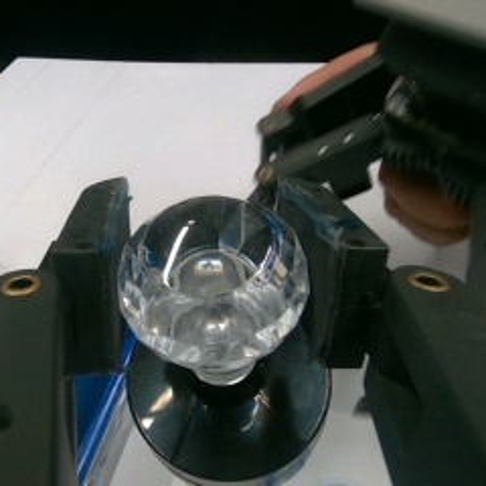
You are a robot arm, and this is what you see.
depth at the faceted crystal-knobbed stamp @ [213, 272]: 3 inches
